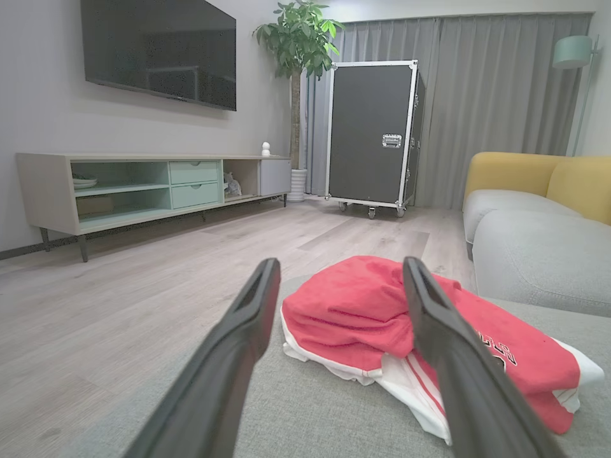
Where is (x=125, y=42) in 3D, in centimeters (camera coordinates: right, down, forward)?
(-100.7, -104.7, 185.9)

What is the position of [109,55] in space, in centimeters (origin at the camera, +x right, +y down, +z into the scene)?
(-105.9, -94.3, 179.4)

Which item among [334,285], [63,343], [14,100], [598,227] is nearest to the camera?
[334,285]

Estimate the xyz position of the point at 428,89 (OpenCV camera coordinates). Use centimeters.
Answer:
(136.4, -156.0, 338.3)

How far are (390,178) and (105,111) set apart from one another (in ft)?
6.666

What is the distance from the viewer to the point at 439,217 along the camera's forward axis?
293.7cm

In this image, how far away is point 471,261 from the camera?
173.3 centimetres

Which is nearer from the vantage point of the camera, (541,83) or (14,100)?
(14,100)

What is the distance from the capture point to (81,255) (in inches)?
66.60

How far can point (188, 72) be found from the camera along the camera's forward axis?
7.451 ft

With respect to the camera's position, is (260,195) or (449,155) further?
(449,155)

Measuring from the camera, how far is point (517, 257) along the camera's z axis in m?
0.772

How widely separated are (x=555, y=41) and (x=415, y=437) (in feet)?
13.243

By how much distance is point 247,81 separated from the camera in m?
2.976

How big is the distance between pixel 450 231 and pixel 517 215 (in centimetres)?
118.3

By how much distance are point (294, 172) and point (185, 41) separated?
1502mm

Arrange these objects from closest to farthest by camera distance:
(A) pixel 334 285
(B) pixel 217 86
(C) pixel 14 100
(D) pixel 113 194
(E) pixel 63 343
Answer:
(A) pixel 334 285
(E) pixel 63 343
(C) pixel 14 100
(D) pixel 113 194
(B) pixel 217 86

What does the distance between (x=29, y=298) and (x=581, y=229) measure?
2.067 m

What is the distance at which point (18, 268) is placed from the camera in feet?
4.892

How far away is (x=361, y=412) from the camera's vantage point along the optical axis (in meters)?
0.251

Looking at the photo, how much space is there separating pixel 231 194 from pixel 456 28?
2903mm

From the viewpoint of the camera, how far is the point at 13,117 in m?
1.548

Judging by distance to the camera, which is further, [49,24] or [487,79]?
[487,79]
